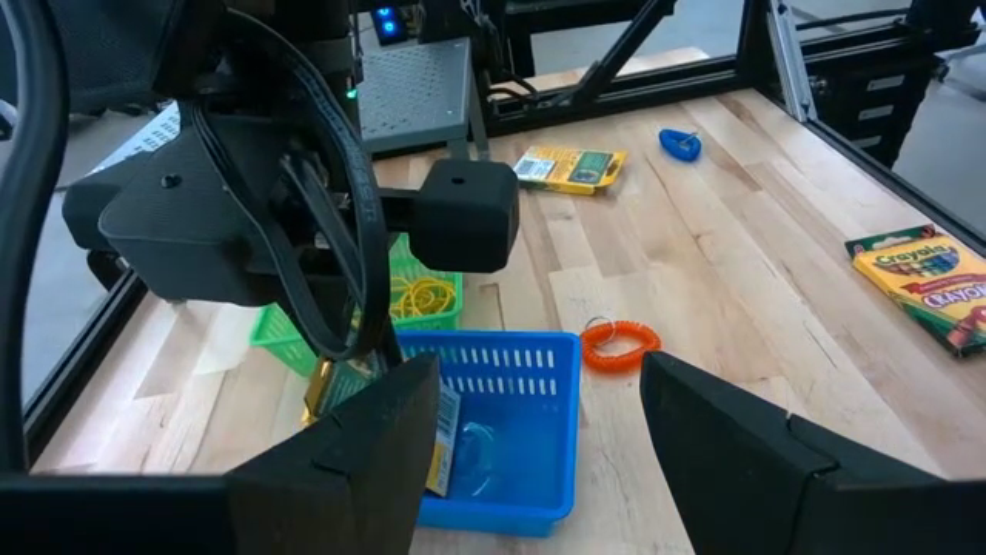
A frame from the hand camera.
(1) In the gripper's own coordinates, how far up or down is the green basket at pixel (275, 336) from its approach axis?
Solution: 10.8 cm down
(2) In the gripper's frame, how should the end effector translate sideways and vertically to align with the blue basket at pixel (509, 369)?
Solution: 0.3 cm to the left / 10.8 cm down
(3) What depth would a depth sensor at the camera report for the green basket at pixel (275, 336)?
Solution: 36.7 cm
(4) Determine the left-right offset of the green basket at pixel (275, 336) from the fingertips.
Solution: 17.5 cm to the left
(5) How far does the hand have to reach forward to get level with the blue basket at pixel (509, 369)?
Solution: 18.8 cm
